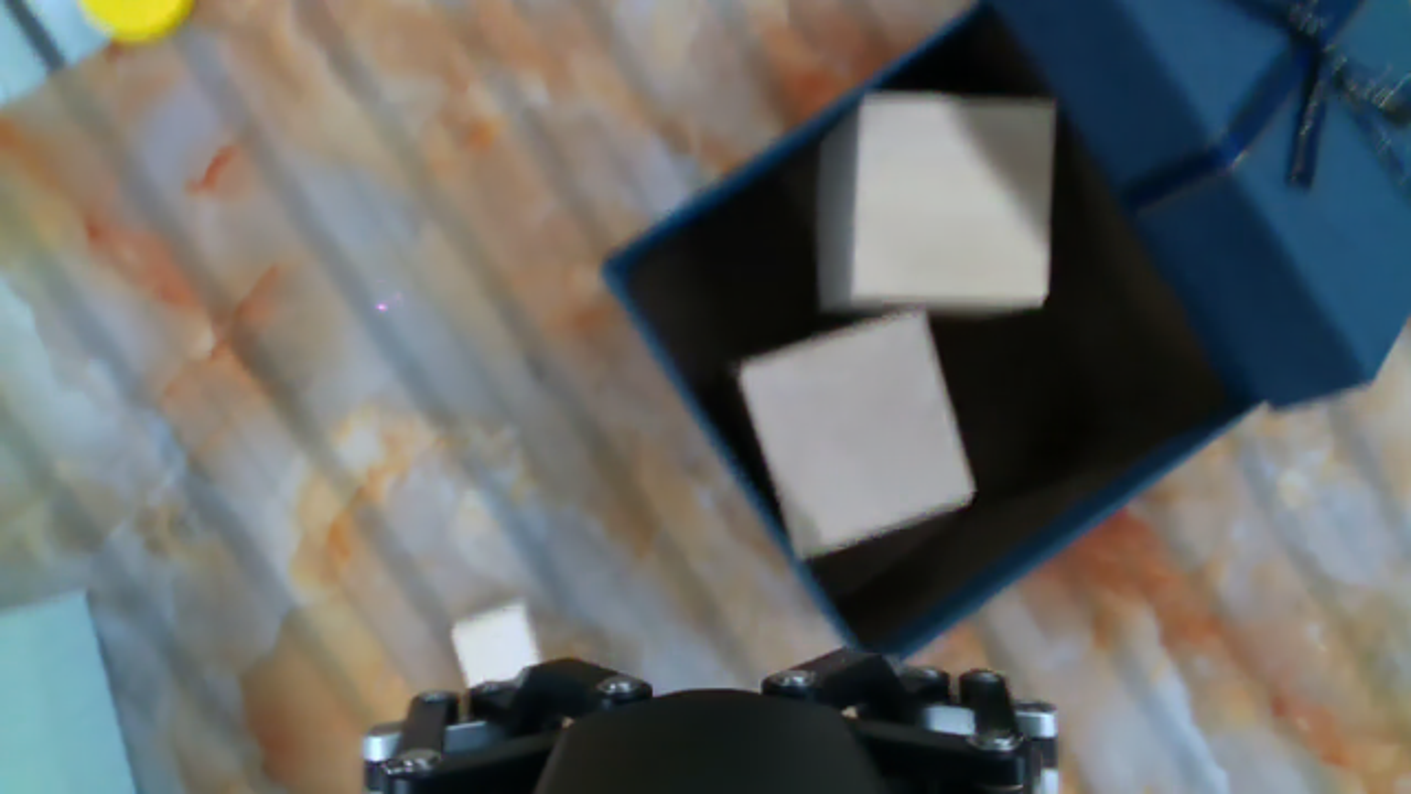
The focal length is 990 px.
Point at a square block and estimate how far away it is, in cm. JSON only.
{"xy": [938, 162], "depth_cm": 30.0}
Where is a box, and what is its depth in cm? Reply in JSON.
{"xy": [1099, 382], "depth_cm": 36.8}
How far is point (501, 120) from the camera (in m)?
0.345
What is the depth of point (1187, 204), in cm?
28.2
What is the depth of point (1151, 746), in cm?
38.3
